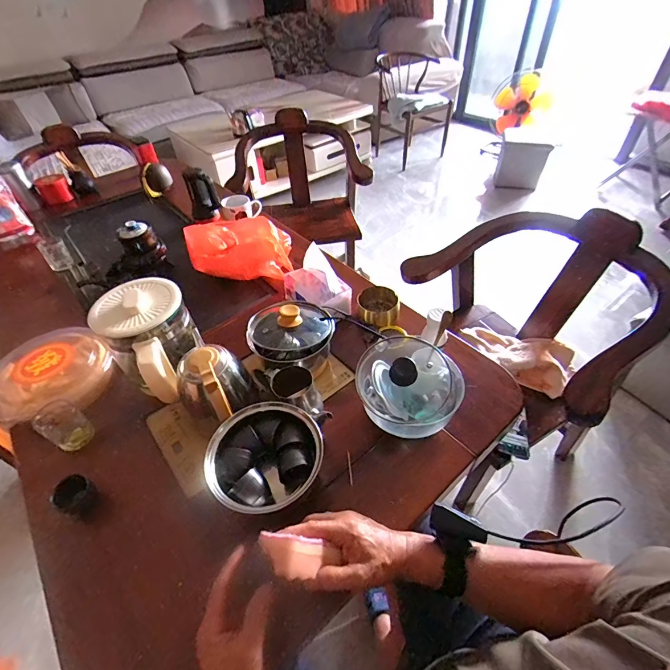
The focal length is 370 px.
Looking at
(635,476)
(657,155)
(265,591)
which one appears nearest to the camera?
(265,591)

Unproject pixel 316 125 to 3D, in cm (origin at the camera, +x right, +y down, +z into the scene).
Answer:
(-7.6, -86.6, 150.8)

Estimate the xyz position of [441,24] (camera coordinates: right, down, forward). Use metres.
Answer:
(0.602, -1.757, 2.070)

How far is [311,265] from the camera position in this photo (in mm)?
809

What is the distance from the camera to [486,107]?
2.23 m

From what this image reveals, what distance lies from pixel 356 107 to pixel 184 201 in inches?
63.31

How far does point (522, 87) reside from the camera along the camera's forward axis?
1.96 meters

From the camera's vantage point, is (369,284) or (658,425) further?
(658,425)

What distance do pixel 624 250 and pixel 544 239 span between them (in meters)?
0.22

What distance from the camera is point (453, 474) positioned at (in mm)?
597

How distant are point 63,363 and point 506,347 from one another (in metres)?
1.06

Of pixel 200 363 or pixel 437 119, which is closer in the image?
pixel 200 363

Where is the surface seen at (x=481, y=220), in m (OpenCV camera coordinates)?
(0.959, -0.747, 2.390)

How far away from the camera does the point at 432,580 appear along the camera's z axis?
1.466 ft

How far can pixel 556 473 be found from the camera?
3.822 ft

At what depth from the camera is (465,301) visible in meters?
1.17

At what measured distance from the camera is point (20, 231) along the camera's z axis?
43.23 inches

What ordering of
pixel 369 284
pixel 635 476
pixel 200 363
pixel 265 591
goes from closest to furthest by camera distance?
1. pixel 265 591
2. pixel 200 363
3. pixel 369 284
4. pixel 635 476

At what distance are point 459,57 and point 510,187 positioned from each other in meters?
0.86

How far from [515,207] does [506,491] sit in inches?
63.81

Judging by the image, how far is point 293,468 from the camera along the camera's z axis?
50.7cm

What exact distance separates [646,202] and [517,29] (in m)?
1.06

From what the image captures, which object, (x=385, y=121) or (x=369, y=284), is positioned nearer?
(x=369, y=284)
